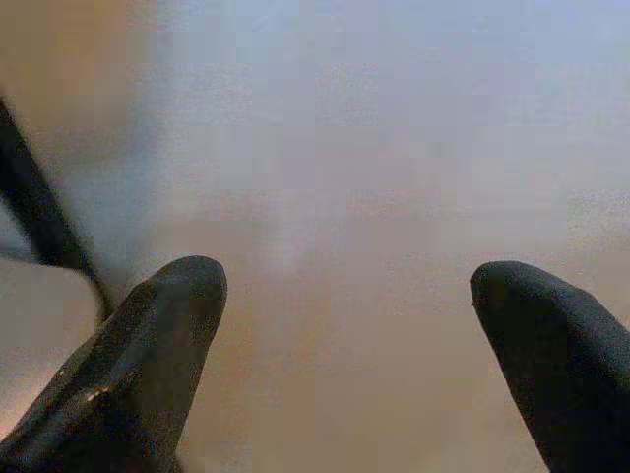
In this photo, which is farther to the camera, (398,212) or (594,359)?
(398,212)

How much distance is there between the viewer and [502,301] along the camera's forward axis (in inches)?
3.58

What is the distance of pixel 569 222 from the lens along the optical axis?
0.297m

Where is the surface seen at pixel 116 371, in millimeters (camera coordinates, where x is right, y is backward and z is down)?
(-30, -60, 20)

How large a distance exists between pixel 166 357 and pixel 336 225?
0.754 feet

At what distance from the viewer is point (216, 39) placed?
212 mm

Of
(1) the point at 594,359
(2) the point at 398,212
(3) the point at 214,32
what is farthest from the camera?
(2) the point at 398,212

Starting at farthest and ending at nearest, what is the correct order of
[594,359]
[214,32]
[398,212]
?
[398,212]
[214,32]
[594,359]

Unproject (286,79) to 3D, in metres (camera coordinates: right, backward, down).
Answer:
(-0.018, -0.226, -0.089)

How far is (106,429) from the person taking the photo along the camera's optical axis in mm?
57

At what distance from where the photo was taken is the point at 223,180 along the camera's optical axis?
267 millimetres

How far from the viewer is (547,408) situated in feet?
0.241

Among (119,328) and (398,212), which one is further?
(398,212)

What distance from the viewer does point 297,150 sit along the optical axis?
0.255 metres

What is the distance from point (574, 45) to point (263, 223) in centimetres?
21.4

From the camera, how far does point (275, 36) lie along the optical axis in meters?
0.212

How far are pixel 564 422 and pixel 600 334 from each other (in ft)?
0.054

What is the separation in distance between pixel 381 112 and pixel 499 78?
6.8 centimetres

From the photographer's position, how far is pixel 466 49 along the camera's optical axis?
21.9 centimetres

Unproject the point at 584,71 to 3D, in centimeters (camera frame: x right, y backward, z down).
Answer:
(15.0, -22.8, -9.4)

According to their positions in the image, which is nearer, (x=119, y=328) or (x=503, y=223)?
(x=119, y=328)

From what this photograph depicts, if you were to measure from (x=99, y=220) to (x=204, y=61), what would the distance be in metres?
0.141
